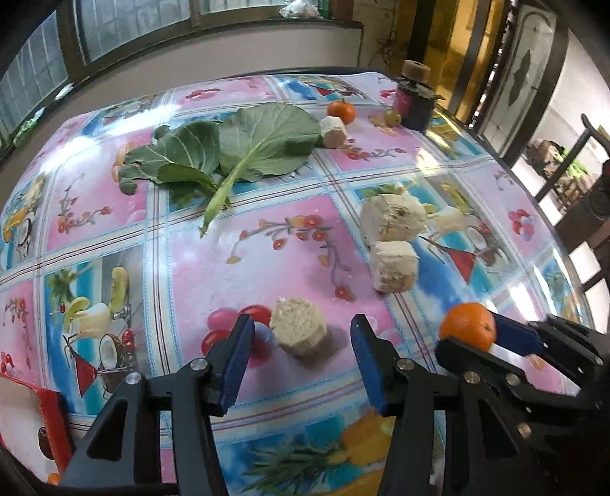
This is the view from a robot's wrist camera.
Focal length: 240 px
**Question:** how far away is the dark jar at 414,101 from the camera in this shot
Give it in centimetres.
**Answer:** approx. 21.2 centimetres

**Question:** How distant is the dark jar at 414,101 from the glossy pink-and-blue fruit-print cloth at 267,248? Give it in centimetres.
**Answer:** approx. 24.6 centimetres

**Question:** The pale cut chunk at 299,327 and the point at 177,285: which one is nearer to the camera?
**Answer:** the pale cut chunk at 299,327

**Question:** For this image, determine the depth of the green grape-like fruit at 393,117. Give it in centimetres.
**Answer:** approx. 23.1 centimetres

